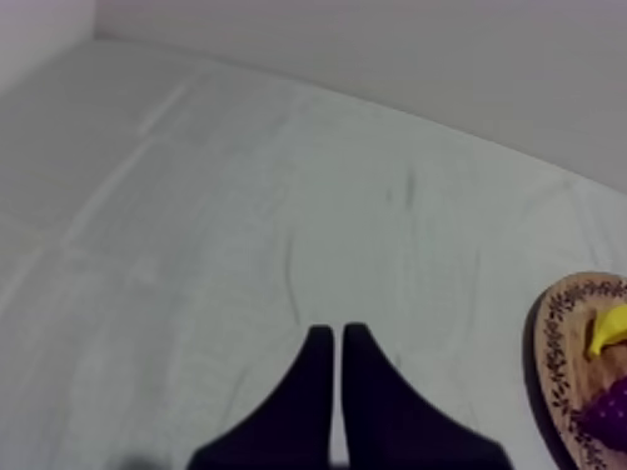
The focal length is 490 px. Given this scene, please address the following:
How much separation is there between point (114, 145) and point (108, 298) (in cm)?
19.8

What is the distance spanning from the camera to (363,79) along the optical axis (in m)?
0.649

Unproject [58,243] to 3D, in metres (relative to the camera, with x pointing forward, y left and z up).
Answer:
(0.356, 0.209, -0.006)

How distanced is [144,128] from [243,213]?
16.8 cm

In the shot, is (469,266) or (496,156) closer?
(469,266)

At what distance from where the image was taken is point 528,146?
2.170ft

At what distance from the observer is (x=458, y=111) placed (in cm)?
65.0

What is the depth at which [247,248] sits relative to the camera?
399 millimetres

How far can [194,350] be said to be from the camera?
1.043 ft

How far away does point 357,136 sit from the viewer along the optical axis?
0.574 metres

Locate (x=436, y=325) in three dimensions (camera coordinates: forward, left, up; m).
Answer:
(0.380, -0.099, -0.074)

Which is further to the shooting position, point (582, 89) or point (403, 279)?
point (582, 89)

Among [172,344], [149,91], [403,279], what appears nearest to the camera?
[172,344]

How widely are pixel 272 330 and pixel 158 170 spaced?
206 millimetres

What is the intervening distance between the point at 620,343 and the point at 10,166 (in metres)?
0.627

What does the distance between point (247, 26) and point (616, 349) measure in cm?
60.6

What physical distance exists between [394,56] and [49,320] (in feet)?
1.745

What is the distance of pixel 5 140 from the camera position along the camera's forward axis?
0.435 meters

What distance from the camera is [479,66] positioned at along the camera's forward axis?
1.990ft

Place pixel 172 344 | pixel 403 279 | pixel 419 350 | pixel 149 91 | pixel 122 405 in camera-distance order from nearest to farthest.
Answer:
pixel 122 405 → pixel 172 344 → pixel 419 350 → pixel 403 279 → pixel 149 91

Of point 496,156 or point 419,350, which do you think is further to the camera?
point 496,156

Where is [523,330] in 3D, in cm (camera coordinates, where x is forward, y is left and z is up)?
(39.6, -18.6, -8.5)

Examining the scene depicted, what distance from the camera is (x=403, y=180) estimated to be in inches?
20.68
